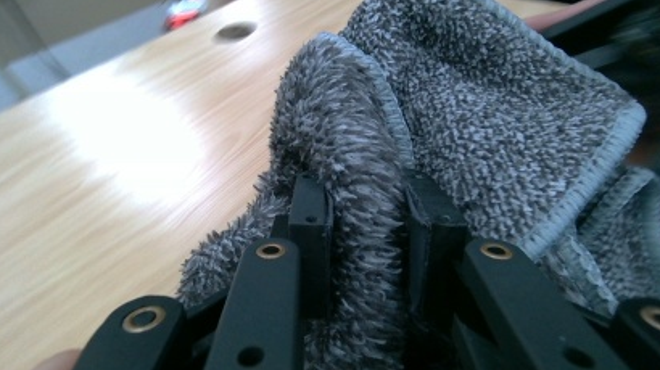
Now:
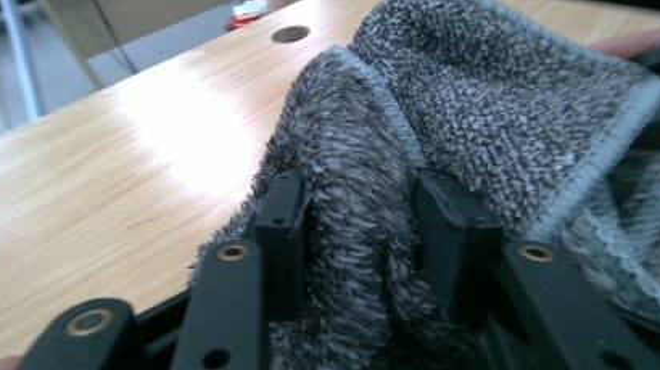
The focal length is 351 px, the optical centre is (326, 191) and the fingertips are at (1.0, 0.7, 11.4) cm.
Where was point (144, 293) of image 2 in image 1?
[103, 307]
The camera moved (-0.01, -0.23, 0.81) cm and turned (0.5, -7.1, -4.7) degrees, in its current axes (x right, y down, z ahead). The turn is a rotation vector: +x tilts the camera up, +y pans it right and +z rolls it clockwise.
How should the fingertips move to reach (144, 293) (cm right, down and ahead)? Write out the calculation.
In image 1: (103, 307)
Lens distortion: small
With the camera's turn undone = (103, 307) rotated by (-0.5, 7.1, 4.7) degrees = (151, 287)
Parallax in x = 151 - 144 = 7 px, too small to triangulate
Depth by eye ~ 21.8 cm
Right of the camera = (x - centre x) * depth / focal length = (144 - 326) * 21.8 / 351 = -11.3 cm
Down from the camera = (y - centre y) * depth / focal length = (293 - 191) * 21.8 / 351 = 6.3 cm
Offset = (right, down, depth) - fingertips = (-11.3, 6.3, 21.8) - (1.0, 0.7, 11.4) = (-12.3, 5.6, 10.4) cm
Between the fingers? no
